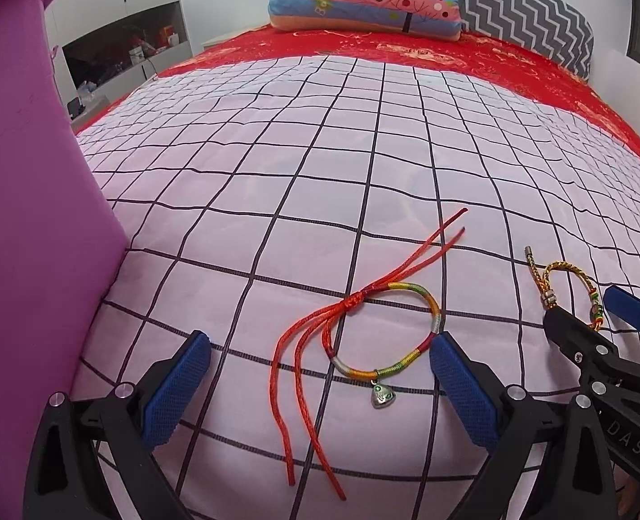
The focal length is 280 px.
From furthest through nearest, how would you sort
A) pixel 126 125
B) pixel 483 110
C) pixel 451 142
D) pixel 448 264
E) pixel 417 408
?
pixel 126 125
pixel 483 110
pixel 451 142
pixel 448 264
pixel 417 408

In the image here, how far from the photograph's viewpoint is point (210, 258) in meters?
0.139

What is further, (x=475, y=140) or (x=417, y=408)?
(x=475, y=140)

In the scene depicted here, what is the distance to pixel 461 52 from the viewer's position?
543 mm

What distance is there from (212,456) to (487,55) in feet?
3.486

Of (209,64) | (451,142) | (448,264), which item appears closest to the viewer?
(448,264)

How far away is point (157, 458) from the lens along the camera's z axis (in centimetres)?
8.0

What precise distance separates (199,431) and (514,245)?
19.2 cm

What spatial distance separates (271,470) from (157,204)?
174 millimetres

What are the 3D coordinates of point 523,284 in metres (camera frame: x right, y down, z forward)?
(0.112, 0.014, 0.122)

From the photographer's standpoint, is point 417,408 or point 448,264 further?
point 448,264

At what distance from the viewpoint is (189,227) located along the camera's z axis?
15.2cm

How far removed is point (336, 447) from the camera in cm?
8.9

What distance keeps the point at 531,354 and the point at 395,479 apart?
0.087 metres

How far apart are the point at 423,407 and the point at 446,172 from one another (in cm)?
15.9

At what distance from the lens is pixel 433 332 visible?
0.371 feet

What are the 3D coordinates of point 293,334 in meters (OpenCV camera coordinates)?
(-0.011, 0.032, 0.115)

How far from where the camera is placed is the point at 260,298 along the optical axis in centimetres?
12.5

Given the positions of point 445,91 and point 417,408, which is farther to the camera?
point 445,91

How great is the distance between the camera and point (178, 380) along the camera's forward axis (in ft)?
0.255

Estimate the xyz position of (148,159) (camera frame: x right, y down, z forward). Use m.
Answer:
(-0.159, -0.093, 0.207)

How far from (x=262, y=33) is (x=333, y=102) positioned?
2.911 feet

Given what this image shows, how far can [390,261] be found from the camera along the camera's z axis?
135mm
